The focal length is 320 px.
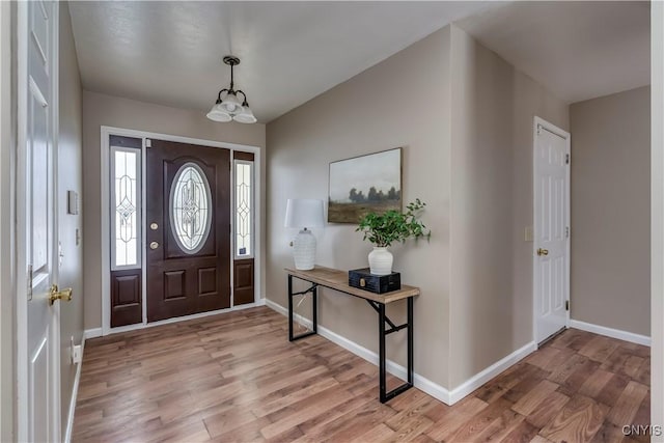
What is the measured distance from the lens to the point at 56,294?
124 centimetres

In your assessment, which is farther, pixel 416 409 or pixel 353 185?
pixel 353 185

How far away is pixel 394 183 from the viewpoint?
8.02 ft

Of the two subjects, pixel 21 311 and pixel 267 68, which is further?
pixel 267 68

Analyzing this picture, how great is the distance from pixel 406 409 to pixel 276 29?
8.76 feet

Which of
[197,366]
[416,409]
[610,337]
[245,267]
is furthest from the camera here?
[245,267]

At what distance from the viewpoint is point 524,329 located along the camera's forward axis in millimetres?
2752

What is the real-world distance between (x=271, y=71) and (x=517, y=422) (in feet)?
10.3

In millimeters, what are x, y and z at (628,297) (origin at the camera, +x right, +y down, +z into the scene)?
(2893, 740, 3086)

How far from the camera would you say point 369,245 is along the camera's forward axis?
2701 millimetres

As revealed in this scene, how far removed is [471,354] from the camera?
2.26 m

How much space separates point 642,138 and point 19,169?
172 inches

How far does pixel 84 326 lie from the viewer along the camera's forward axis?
3.15 metres

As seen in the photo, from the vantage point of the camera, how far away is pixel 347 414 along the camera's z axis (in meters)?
1.98

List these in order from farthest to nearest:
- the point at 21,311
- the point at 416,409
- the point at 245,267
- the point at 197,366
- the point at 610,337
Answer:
the point at 245,267, the point at 610,337, the point at 197,366, the point at 416,409, the point at 21,311

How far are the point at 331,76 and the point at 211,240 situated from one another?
2.38m

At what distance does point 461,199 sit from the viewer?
7.13 ft

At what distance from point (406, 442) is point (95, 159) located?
372 cm

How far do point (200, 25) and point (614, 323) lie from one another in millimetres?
4500

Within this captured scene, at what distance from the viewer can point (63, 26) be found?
178cm

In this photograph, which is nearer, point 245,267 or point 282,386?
point 282,386

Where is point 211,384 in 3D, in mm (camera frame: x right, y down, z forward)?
(-894, 1204, 2336)

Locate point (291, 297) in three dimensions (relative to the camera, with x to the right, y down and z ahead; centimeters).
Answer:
(-41, 75, 314)
